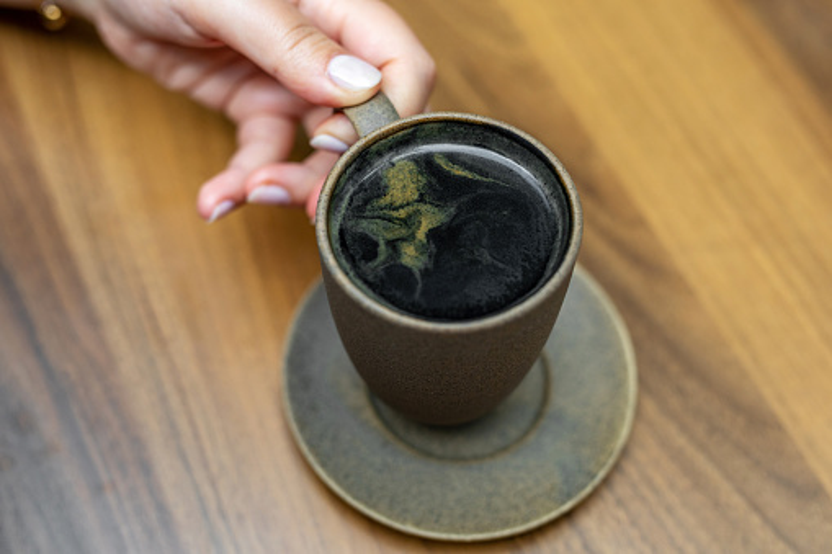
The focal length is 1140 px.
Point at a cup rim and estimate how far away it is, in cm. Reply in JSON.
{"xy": [424, 321], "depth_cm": 35.6}
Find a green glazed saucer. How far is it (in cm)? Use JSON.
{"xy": [476, 453], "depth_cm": 44.5}
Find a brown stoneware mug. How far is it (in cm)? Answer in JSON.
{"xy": [447, 259], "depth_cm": 37.6}
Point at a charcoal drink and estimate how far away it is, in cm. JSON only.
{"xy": [450, 221], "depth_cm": 38.4}
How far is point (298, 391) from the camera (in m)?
0.46
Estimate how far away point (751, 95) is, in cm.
53.2
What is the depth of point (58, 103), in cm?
52.6
